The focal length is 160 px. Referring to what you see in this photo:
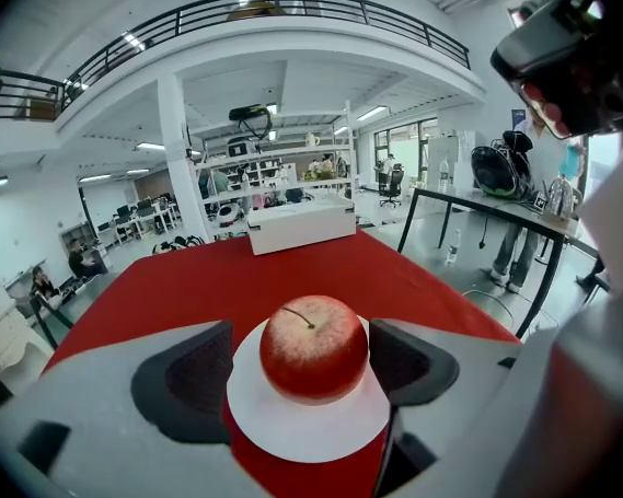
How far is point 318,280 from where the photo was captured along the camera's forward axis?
10.55 inches

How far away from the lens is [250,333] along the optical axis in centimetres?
17.3

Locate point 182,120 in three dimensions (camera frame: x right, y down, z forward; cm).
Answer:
(-149.5, -148.4, 128.9)

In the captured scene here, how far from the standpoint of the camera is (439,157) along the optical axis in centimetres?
315.1

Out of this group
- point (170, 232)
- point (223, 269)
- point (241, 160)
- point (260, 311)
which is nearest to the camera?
point (260, 311)

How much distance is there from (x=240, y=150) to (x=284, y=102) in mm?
2310

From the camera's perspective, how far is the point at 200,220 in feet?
5.913

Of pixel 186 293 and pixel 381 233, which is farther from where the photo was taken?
pixel 381 233

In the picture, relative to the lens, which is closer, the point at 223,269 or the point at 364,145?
the point at 223,269

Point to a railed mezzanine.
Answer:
(281, 6)

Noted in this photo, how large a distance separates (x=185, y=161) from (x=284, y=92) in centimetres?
225.8

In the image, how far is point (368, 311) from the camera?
20.2 cm

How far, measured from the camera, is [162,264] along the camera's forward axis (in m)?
0.359

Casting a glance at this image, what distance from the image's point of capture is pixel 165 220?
4.685m

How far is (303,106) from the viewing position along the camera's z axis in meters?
3.324

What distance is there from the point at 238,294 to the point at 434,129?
6.030 m

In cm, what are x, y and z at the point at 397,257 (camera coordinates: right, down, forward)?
(16.6, 1.8, 29.9)

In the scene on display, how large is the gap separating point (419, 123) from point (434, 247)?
4.796 m
